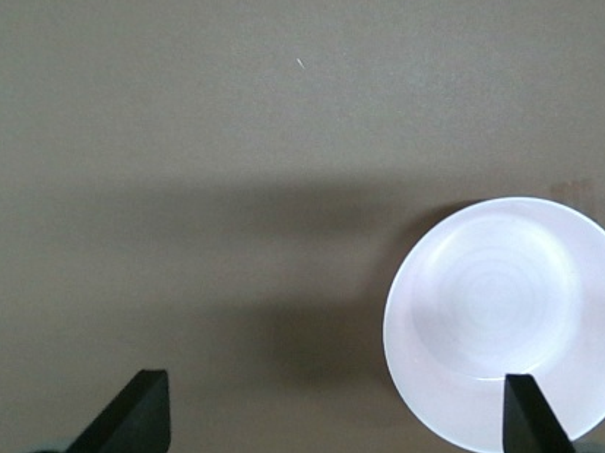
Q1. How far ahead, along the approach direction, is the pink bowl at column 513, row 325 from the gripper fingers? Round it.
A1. 0.13 m

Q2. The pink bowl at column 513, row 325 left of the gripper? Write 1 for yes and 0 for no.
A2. 0

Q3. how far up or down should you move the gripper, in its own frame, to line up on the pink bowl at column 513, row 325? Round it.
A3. 0.03 m down

